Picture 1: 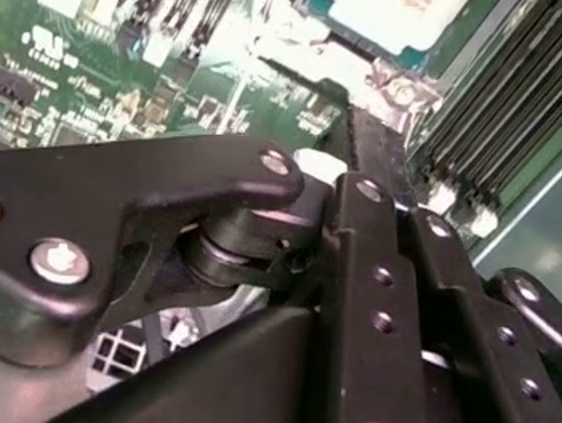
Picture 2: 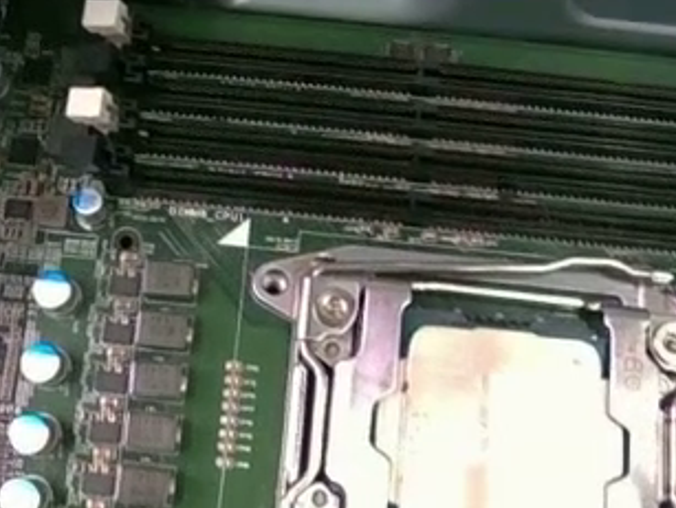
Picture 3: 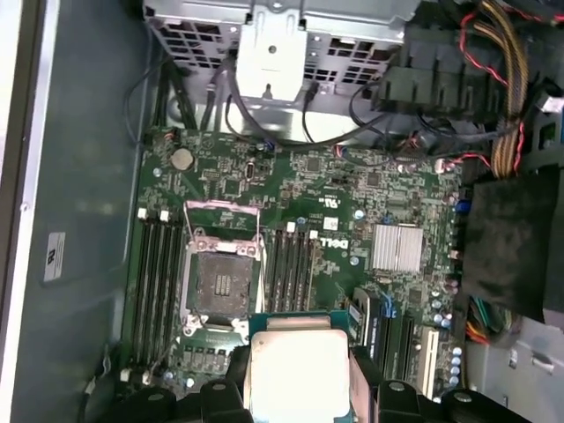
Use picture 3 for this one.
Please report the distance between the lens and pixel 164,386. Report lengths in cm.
32.9 cm

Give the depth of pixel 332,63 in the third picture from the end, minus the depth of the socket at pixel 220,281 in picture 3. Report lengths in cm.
-11.0 cm

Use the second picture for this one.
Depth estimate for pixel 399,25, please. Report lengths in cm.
20.7 cm

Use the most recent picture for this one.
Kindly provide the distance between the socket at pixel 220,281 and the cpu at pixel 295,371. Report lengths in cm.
19.0 cm

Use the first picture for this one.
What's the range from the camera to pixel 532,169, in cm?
24.2 cm

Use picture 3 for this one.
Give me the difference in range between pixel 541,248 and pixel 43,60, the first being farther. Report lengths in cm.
4.2 cm

